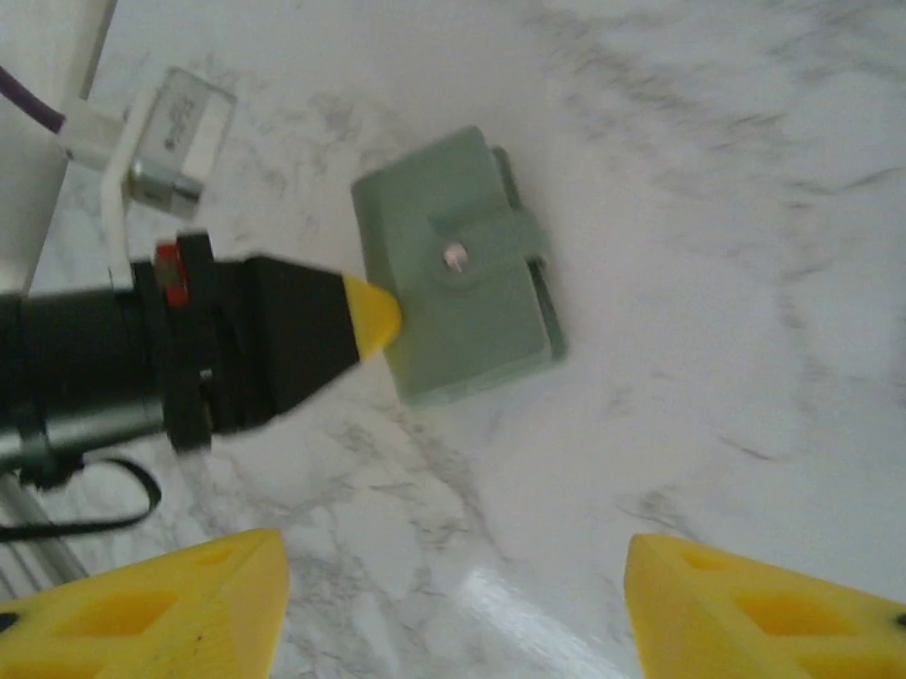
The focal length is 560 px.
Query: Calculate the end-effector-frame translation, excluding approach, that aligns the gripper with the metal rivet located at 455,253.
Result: 1 mm to the left; 10 mm up
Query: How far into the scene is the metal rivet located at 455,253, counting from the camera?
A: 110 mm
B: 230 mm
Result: B
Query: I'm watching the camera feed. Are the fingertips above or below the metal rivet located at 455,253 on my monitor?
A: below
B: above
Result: A
